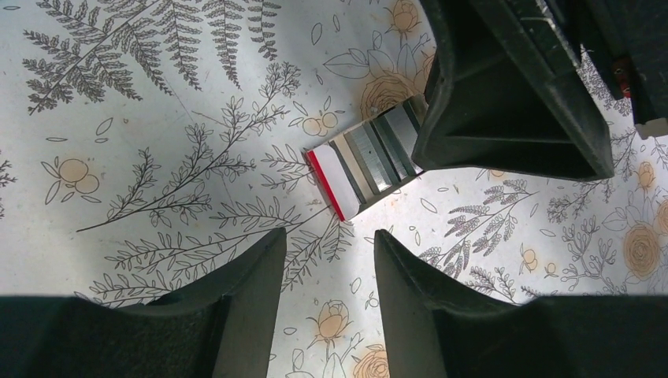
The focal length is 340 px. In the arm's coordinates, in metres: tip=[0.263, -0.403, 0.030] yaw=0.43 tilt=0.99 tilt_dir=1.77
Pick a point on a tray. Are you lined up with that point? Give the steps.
Tray: pixel (335, 185)
Where the gripper would land if lowered straight down: (316, 233)
Offset right in the picture ~ 0.006 m
Offset up in the picture ~ 0.023 m
Picture right, in the arm's axes = (cos(yaw), sin(yaw)) = (cos(0.43), sin(0.43)) = (0.909, 0.417)
Picture up, in the arm's axes = (-sin(yaw), cos(yaw)) = (-0.417, 0.909)
Move = offset right * picture right + offset up * picture up = 0.006 * (0.909, 0.417) + 0.023 * (-0.417, 0.909) = (-0.004, 0.023) m
Goal = tip + move = (0.263, -0.403) + (-0.004, 0.023) = (0.259, -0.380) m
Length of the move = sqrt((-0.004)**2 + 0.023**2) = 0.023 m
Lined up (within 0.02 m)? 0.023 >= 0.02, so no
